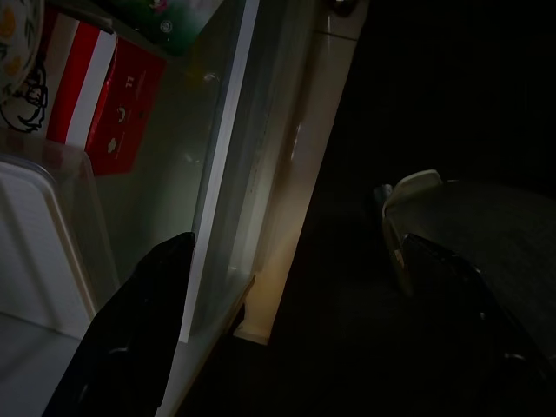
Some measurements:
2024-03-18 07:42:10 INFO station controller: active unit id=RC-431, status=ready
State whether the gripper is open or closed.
Open
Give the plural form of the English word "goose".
Geese
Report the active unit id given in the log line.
The active unit id is RC-431.
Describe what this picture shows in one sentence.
A dimly lit view from a gripper shows an open drawer or bin holding a red-and-white box and a pale plastic container, with a dark area and a rounded grey object to the right.
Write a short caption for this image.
A gripper reaches into a dim scene beside a pale storage compartment.
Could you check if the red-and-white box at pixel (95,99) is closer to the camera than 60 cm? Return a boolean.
True
